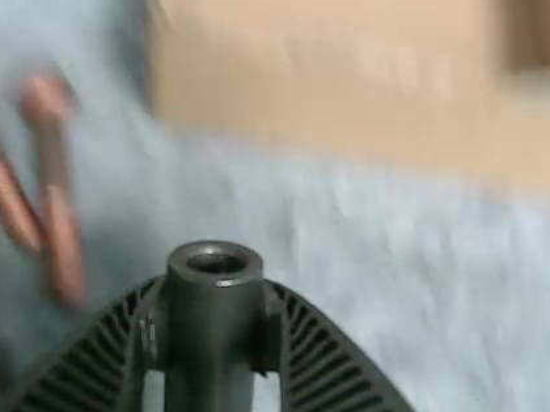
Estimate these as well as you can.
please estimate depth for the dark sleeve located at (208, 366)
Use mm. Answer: 112
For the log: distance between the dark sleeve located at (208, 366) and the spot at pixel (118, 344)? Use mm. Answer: 18
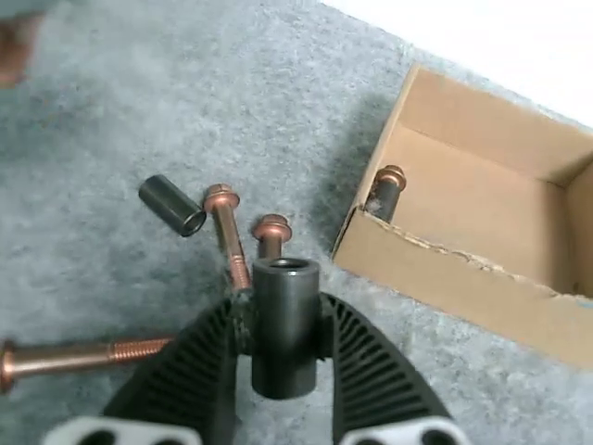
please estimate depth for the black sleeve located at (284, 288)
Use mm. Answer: 106
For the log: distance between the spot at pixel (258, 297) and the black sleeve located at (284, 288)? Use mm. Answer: 8
